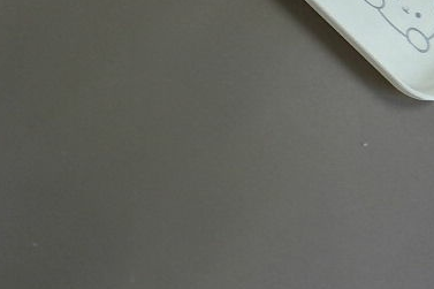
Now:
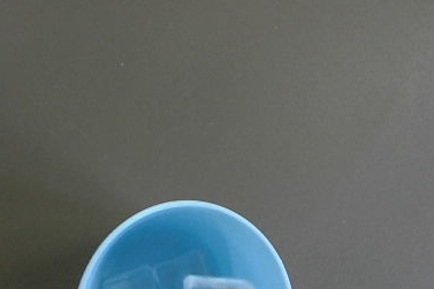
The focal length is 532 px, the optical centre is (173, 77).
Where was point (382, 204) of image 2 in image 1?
[106, 137]
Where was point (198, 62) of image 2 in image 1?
out of view
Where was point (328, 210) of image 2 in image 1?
[47, 141]
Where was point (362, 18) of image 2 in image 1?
out of view
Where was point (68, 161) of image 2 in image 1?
out of view
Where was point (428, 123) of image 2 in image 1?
[166, 63]
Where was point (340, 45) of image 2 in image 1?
out of view
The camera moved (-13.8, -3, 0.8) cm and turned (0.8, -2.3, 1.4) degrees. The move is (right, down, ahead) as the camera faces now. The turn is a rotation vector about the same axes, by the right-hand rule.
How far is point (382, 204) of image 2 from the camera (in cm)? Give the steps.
Same point in image 1: (106, 137)
Lens distortion: small
Corrected for the turn = (106, 137) rotated by (-0.8, 2.3, -1.4) degrees = (129, 146)
Shift in x = 129 - 382 = -253 px
Pixels from centre = 129 - 173 = -44 px
Depth = (focal length · move right - pixels from centre · move ahead) / shift = (532 · (-13.8) - (-44) · 0.8) / (-253) = (-7341.6 - (-35.2)) / (-253) = -7306.4 / (-253) = 28.9 cm
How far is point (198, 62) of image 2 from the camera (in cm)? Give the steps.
Same point in image 1: out of view, so can't triangulate
Estimated depth ≈ 29.1 cm
